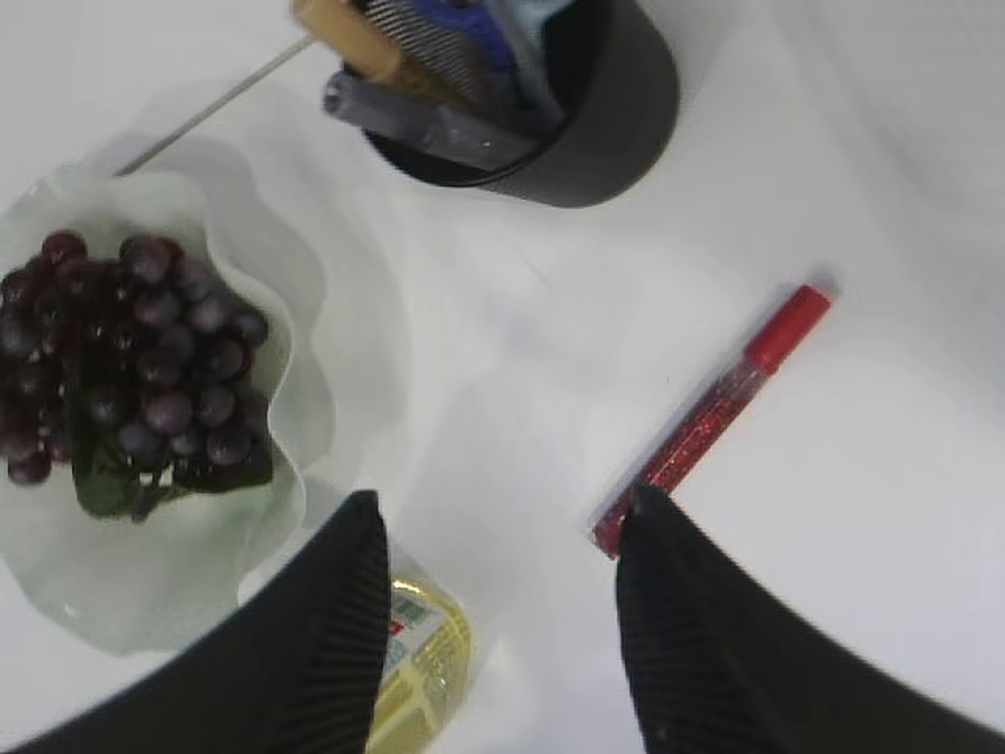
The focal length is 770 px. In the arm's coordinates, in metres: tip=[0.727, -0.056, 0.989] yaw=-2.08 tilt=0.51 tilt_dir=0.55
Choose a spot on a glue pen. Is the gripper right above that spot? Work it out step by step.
Glue pen: pixel (713, 415)
Where the gripper would land: (712, 331)
Gap right in the image ≈ 0.004 m
Gap up in the image ≈ -0.029 m
Image right, in the arm's axes = (cos(yaw), sin(yaw)) = (cos(-2.08), sin(-2.08)) = (-0.487, -0.873)
Image up, in the arm's axes = (-sin(yaw), cos(yaw)) = (0.873, -0.487)
Move = gap right × image right + gap up × image up = 0.004 × (-0.487, -0.873) + (-0.029) × (0.873, -0.487) = (-0.027, 0.011) m
Target = tip + move = (0.727, -0.056) + (-0.027, 0.011) = (0.700, -0.045) m
Length of the move = √((-0.027)² + 0.011²) = 0.029 m
Lined up (within 0.02 m)? 0.029 ≥ 0.02, so no
